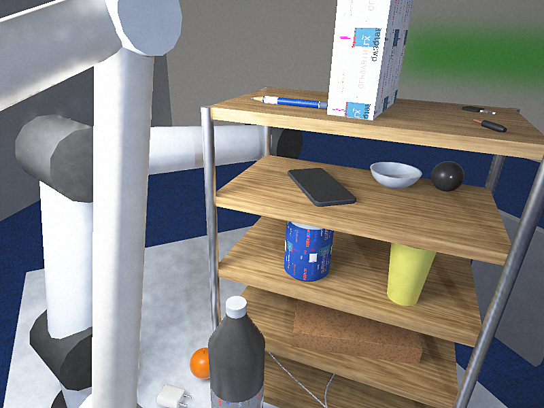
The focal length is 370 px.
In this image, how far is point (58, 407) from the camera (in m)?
0.675

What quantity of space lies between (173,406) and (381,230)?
1.733ft

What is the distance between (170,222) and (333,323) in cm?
233.1

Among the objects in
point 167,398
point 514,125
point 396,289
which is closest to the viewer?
point 514,125

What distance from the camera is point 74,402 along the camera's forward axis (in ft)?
2.103

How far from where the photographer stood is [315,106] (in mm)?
535

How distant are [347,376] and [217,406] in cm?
22.1

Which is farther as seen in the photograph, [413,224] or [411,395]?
[411,395]

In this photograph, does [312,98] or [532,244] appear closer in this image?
[312,98]

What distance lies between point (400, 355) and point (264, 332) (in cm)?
24.3

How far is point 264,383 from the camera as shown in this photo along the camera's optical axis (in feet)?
2.481

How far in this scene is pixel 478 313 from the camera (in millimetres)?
558

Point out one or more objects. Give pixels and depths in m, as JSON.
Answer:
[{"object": "plug", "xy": [491, 125], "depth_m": 0.447}, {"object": "bottle", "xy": [236, 360], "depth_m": 0.531}, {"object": "jar", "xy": [307, 251], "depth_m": 0.585}, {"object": "charger", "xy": [171, 396], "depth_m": 0.718}]

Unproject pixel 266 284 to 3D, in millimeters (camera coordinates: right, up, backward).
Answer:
(-8, -134, -614)

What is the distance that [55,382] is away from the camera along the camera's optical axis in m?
0.761

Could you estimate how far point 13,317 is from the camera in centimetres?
186.5

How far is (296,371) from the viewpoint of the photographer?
78.4 cm

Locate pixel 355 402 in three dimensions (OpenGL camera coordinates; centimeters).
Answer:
(16.3, -38.8, -72.4)
